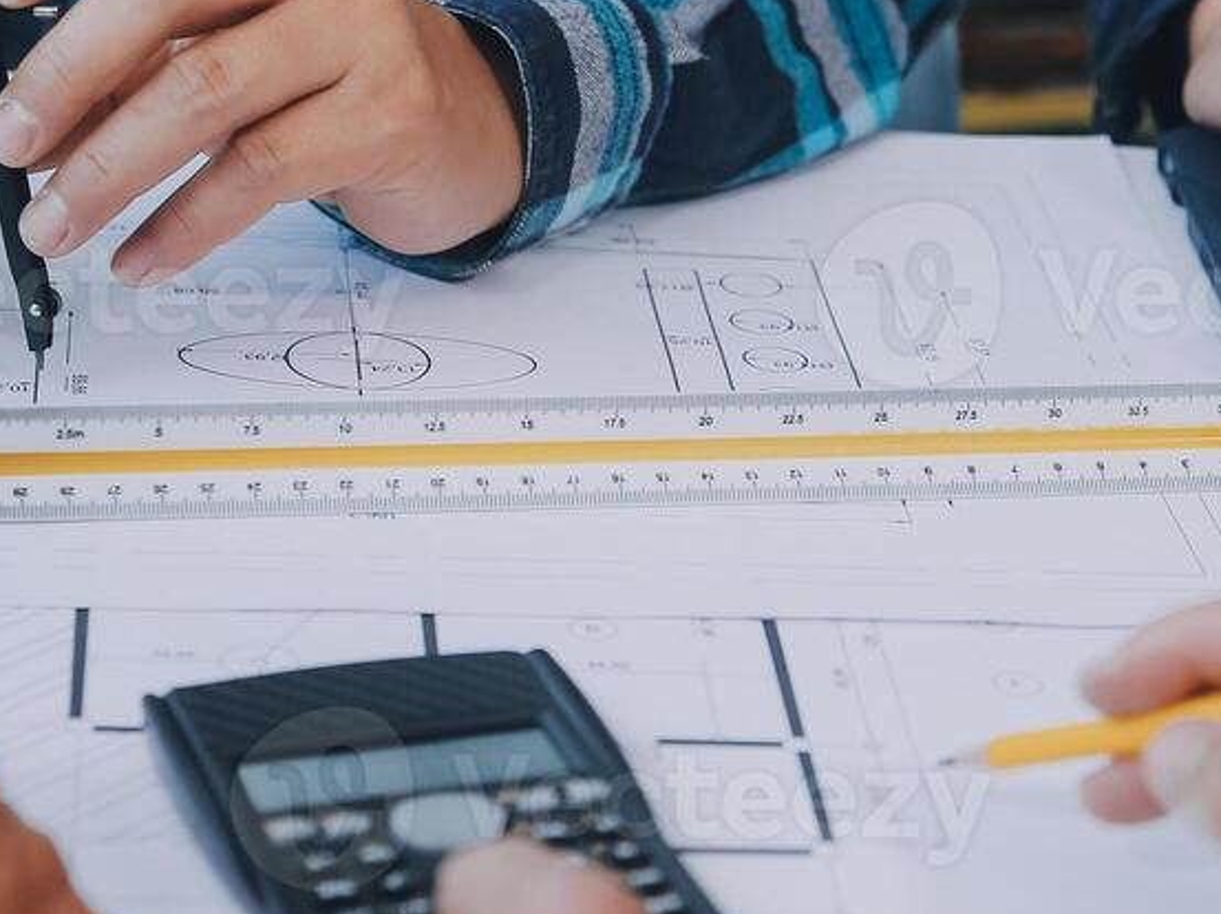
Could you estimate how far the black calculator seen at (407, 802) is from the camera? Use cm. Looks like 60 centimeters.
